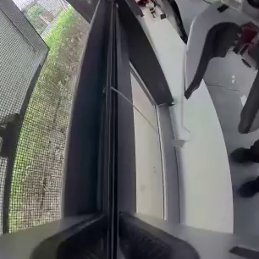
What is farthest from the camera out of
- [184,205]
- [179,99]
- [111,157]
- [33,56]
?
[179,99]

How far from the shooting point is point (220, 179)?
0.597m

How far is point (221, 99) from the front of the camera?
1.108 meters

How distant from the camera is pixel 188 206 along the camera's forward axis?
615 mm

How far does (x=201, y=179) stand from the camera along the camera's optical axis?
25.36 inches

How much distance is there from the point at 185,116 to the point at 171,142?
0.666 ft

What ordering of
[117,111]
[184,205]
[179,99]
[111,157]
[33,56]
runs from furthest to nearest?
[179,99] → [184,205] → [33,56] → [117,111] → [111,157]

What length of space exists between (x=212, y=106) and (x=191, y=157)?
35.4 centimetres

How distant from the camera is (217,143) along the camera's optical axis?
0.679 meters

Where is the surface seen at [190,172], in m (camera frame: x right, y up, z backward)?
(0.355, -0.235, -0.687)

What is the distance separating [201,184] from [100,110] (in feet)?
2.393

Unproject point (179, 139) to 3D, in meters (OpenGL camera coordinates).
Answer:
(0.312, -0.055, -0.794)

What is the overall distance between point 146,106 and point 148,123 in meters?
0.110

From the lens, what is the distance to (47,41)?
0.413m

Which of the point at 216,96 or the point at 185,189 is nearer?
the point at 185,189

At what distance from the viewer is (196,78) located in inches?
4.90

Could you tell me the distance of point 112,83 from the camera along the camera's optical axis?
0.154m

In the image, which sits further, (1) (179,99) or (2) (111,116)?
(1) (179,99)

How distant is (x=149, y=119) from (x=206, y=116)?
36.2 cm

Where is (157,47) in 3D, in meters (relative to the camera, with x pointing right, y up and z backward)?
(0.281, 0.805, -1.195)

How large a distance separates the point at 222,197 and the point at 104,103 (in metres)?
0.768

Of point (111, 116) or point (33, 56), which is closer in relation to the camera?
point (111, 116)

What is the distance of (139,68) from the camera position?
640 millimetres
